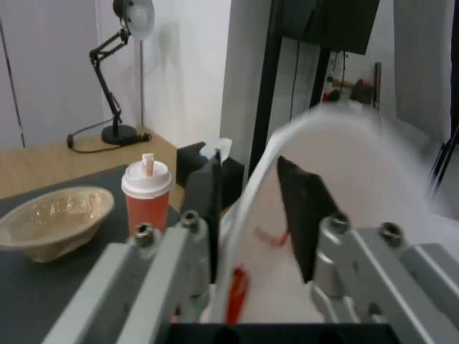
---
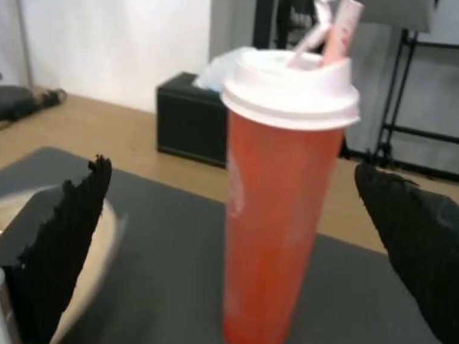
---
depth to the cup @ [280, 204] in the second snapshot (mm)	188
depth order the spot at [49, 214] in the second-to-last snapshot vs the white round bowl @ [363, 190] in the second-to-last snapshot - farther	spot at [49, 214] in the second-to-last snapshot
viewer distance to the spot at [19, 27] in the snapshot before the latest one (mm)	1018
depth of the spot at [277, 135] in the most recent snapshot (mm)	170
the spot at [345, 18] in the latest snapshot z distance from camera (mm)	167
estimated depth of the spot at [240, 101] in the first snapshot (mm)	894
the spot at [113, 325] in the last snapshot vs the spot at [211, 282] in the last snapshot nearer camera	spot at [113, 325] in the last snapshot
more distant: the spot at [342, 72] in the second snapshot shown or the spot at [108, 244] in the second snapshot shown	spot at [108, 244] in the second snapshot shown
